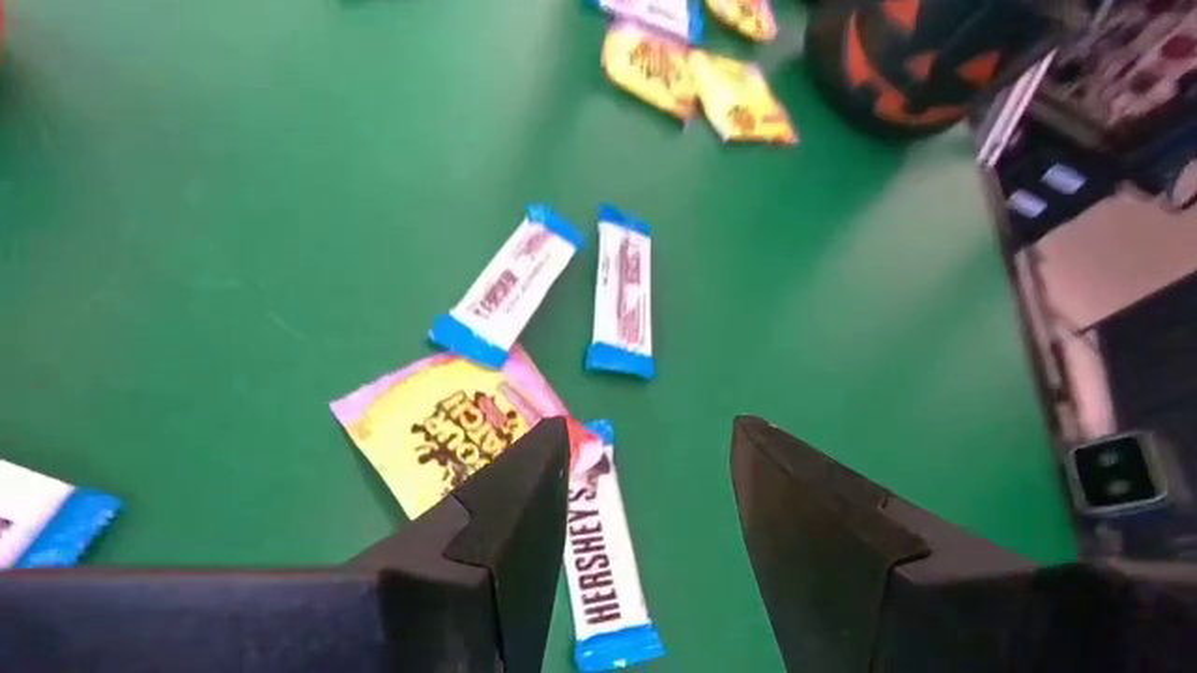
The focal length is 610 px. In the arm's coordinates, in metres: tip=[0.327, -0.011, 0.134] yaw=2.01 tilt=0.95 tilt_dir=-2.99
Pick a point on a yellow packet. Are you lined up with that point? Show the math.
Yellow packet: at (745, 113)
Going straight down, the gripper lands at: (491, 580)
Gap right in the image ≈ 0.144 m
Gap up in the image ≈ 0.311 m
Image right, in the arm's axes = (cos(yaw), sin(yaw)) = (cos(2.01), sin(2.01)) = (-0.425, 0.905)
Image up, in the arm's axes = (-sin(yaw), cos(yaw)) = (-0.905, -0.425)
Move = gap right × image right + gap up × image up = 0.144 × (-0.425, 0.905) + 0.311 × (-0.905, -0.425) = (-0.343, -0.002) m
Target = tip + move = (0.327, -0.011) + (-0.343, -0.002) = (-0.016, -0.013) m
Distance to move = √((-0.343)² + (-0.002)²) = 0.343 m
Lined up (within 0.02 m)? 0.343 ≥ 0.02, so no
